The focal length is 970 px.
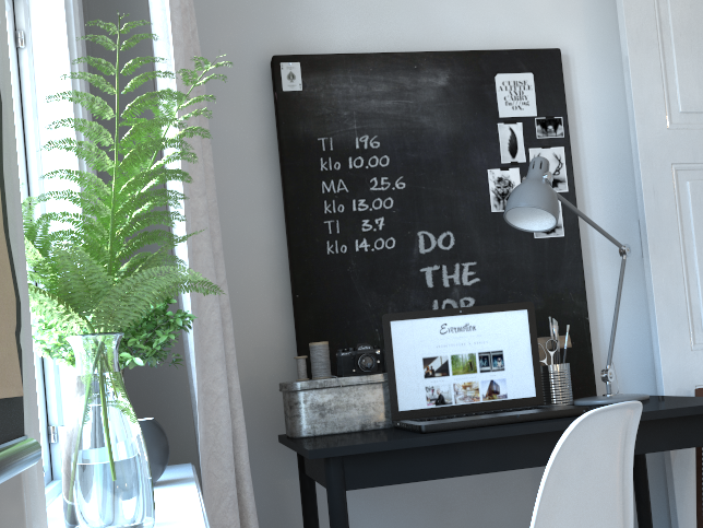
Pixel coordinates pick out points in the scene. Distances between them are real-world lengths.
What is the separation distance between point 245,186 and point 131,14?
617 millimetres

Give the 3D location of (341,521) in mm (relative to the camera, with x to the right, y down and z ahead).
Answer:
(-24, 598, 2216)

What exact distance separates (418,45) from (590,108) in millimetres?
617

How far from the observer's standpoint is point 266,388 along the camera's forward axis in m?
2.95

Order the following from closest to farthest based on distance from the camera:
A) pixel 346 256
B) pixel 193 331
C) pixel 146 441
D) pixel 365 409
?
pixel 146 441
pixel 193 331
pixel 365 409
pixel 346 256

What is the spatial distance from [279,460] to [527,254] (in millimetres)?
1020

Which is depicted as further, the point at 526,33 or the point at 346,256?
the point at 526,33

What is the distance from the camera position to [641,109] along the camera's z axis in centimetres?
310

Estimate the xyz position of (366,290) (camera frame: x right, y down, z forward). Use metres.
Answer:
(0.05, 0.08, 2.99)

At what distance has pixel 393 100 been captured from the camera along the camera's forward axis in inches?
121

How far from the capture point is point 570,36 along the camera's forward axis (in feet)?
10.7

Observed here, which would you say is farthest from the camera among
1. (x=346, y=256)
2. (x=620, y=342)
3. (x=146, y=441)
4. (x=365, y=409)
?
(x=620, y=342)

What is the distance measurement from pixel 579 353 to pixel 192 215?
1477mm

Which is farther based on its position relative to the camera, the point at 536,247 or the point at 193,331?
the point at 536,247

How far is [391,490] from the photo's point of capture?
118 inches

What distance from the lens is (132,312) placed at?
3.74 feet

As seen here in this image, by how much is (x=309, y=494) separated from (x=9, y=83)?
6.39 feet

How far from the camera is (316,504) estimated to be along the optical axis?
8.96ft

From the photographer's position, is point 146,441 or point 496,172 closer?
point 146,441

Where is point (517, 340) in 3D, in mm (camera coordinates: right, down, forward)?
(471, 216, 2715)

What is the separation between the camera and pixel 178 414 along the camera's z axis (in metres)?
2.90

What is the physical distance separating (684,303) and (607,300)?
0.82 ft

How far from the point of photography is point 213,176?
7.52 feet
